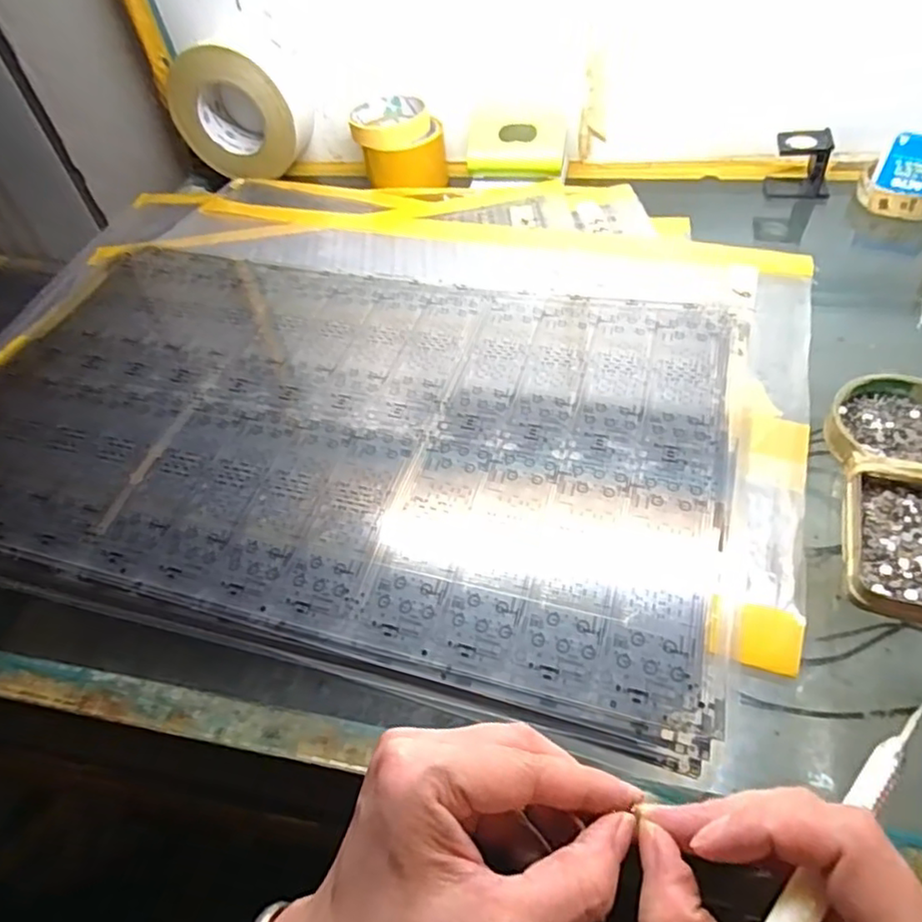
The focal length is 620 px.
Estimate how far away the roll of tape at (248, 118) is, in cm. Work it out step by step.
Edges: (168, 109), (313, 109)
Physical span ~ 16.1 cm
Apparent span = 313 - 168 = 145 px
Depth = focal length * physical span / apparent span = 620 * 16.1 / 145 = 68.8 cm
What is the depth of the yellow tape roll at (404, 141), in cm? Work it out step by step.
Edges: (353, 138), (444, 138)
Physical span ~ 10.0 cm
Apparent span = 444 - 353 = 91 px
Depth = focal length * physical span / apparent span = 620 * 10.0 / 91 = 68.1 cm
